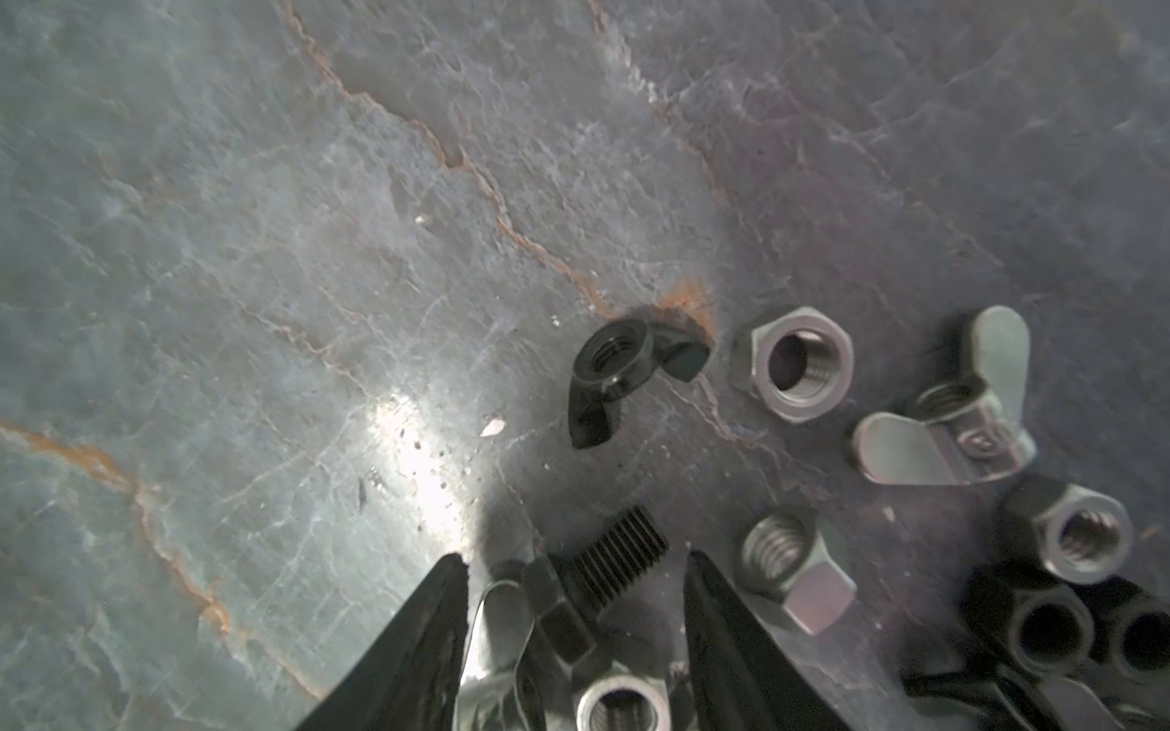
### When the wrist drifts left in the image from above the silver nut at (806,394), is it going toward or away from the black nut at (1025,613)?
away from

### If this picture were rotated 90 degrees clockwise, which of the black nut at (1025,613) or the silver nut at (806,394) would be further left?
the black nut

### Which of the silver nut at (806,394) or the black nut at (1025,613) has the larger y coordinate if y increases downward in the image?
the black nut

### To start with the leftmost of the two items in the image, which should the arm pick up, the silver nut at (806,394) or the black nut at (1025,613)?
the silver nut

